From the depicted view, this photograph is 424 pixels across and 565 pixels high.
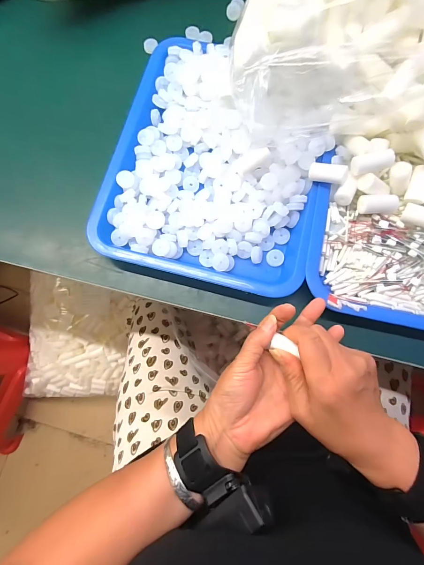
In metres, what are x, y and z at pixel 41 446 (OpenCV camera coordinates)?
(-0.599, 0.577, 1.030)

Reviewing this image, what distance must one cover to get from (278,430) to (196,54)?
0.470 m

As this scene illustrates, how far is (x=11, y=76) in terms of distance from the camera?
450 mm

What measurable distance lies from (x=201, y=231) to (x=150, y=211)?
0.231 feet

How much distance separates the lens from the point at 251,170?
36.0 centimetres

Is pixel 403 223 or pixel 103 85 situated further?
pixel 103 85

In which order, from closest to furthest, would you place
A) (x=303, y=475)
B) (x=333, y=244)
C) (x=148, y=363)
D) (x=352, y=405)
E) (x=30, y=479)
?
(x=352, y=405)
(x=303, y=475)
(x=333, y=244)
(x=148, y=363)
(x=30, y=479)

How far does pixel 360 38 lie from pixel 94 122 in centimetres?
43.4

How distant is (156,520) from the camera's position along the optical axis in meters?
0.244

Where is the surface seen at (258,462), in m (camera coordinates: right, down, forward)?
(0.050, 0.194, 0.317)

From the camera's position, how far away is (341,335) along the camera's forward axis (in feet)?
0.988

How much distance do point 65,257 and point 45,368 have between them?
2.145 feet

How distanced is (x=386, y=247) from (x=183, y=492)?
0.332m

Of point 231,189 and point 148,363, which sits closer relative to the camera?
point 231,189

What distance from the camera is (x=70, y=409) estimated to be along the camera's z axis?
1058mm

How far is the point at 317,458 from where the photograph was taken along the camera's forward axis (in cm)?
31.4

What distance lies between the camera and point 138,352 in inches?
21.23

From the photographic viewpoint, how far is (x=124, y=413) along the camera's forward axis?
492mm

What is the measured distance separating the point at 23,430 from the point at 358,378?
1.178m

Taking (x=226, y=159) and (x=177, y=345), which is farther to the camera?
(x=177, y=345)

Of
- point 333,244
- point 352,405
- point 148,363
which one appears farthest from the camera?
point 148,363

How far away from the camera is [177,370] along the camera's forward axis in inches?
20.43

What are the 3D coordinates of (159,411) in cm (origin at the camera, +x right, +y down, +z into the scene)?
(-8.5, 20.9, 47.5)
